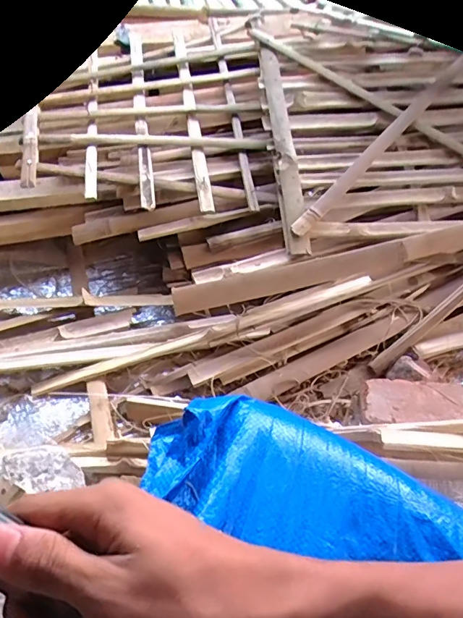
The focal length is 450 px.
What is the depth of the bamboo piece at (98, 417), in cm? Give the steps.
Endpoints: (95, 380), (105, 448)
True span ~ 9.7 cm
Span in pixels = sqrt((105 - 95)**2 + (448 - 380)**2) = 69 px
Depth = focal length * true span / span in pixels = 450 * 9.7 / 69 = 63.3 cm
